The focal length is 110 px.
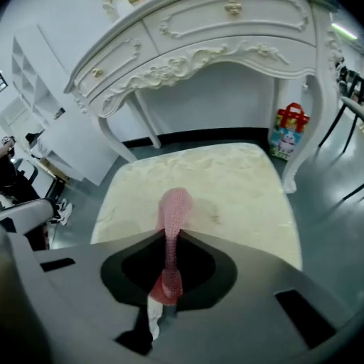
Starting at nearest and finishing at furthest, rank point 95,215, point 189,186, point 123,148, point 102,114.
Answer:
point 189,186 < point 102,114 < point 123,148 < point 95,215

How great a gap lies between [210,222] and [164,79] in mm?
356

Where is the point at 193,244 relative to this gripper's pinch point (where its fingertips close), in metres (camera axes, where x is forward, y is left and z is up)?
(-0.030, -0.024, 0.001)

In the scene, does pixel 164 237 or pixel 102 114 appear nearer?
pixel 164 237

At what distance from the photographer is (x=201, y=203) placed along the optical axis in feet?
0.454

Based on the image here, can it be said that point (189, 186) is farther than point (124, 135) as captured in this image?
No

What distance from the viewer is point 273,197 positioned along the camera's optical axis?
11.5 centimetres

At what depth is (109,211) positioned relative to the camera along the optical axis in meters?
0.176

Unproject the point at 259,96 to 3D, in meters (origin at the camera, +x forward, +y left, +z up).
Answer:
(0.459, -0.469, 0.501)

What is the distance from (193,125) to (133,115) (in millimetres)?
546

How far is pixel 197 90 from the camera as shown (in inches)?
21.31

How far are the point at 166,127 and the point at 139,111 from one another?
10.36 inches

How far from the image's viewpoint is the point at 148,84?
24.4 cm

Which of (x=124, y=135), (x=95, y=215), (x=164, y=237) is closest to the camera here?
(x=164, y=237)

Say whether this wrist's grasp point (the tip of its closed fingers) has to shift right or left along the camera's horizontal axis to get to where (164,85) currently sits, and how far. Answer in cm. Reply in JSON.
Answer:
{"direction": "left", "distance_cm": 3.2}

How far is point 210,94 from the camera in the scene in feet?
1.789

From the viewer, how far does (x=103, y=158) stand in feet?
3.284

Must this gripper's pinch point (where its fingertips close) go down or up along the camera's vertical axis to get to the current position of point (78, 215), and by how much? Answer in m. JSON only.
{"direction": "down", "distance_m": 0.330}

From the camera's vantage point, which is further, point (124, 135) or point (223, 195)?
point (124, 135)

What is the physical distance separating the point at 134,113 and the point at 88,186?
42.72 inches

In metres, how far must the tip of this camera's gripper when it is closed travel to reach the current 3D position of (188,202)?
0.036

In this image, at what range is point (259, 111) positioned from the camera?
0.536m

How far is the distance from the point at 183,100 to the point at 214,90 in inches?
8.40

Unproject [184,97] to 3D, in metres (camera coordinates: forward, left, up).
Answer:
(0.602, -0.024, 0.561)

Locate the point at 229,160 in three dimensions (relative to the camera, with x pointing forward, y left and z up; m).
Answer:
(0.162, -0.075, 0.033)

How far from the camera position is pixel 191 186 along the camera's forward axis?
0.512 ft

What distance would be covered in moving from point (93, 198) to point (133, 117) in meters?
0.914
